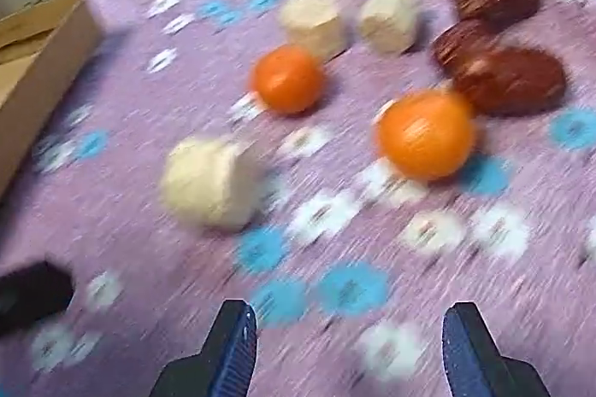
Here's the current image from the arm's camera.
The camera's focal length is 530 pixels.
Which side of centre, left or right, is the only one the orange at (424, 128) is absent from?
left
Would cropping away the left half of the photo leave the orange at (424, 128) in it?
yes
